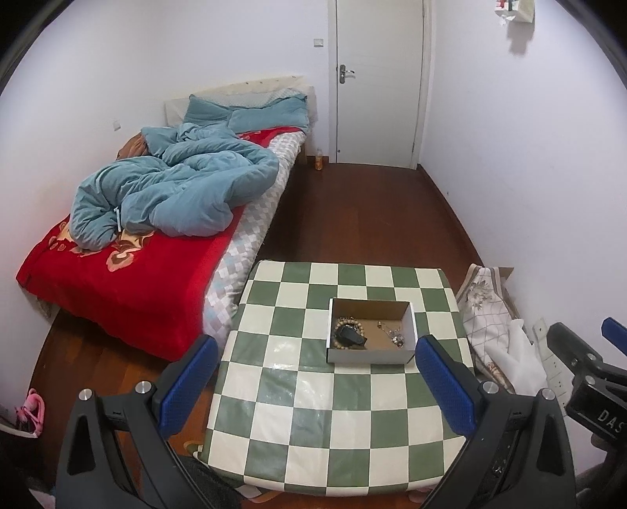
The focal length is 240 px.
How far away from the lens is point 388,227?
1556 millimetres

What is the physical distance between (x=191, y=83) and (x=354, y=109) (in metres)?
1.677

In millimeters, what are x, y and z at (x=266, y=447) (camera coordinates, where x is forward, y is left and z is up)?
(346, 91, -337)

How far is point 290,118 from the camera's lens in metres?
1.716

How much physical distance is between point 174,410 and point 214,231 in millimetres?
699

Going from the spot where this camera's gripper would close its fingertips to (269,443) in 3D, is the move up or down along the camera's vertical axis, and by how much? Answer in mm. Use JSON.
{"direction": "down", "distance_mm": 296}

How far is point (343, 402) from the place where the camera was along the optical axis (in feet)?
1.357

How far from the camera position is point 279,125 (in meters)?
1.699

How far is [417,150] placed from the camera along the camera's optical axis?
6.970 feet

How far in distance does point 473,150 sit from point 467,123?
8.77 inches

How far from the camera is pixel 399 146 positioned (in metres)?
2.116

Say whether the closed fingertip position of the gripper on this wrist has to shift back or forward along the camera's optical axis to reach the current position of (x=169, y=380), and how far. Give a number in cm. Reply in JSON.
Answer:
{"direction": "back", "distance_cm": 5.9}

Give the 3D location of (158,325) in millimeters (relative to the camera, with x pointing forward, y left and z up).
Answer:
(579, 461, -176)

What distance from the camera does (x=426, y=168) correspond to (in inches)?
81.18

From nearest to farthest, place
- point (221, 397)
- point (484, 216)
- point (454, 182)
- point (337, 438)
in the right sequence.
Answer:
point (337, 438), point (221, 397), point (484, 216), point (454, 182)

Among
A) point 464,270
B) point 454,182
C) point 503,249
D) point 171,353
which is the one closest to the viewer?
point 171,353

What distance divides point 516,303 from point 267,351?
1.109 m

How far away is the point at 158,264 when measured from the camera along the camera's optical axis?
61.4cm

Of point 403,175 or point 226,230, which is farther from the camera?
point 403,175

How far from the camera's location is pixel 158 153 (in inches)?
42.63

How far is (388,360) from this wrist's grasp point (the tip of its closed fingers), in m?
0.389

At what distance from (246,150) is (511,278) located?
1.383 metres

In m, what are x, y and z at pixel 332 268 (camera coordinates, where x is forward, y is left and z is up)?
(0.669, -0.048, -0.008)

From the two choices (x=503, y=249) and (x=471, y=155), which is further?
(x=471, y=155)

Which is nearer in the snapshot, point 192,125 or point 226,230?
point 226,230

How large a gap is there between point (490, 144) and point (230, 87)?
219.5cm

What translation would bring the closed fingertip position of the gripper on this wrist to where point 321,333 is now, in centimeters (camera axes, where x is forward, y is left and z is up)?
(39.6, -1.5, -11.8)
